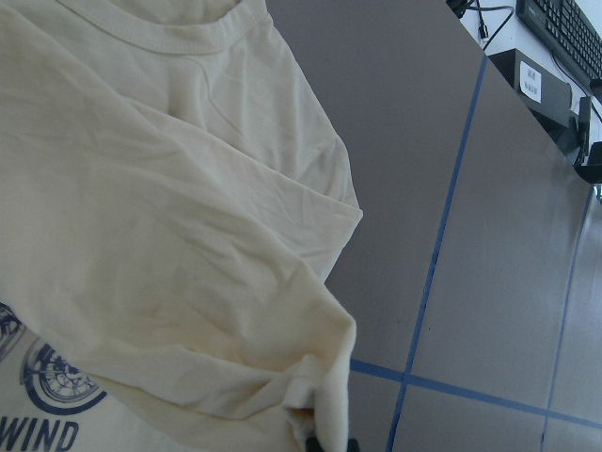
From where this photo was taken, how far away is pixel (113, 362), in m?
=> 0.208 m
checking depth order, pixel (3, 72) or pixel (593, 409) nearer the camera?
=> pixel (3, 72)
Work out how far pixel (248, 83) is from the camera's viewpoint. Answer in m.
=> 0.318 m
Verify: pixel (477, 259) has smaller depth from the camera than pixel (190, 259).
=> no
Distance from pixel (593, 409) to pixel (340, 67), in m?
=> 0.864 m
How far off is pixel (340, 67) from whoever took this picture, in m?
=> 0.381 m
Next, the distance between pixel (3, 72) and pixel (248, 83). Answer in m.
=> 0.153 m
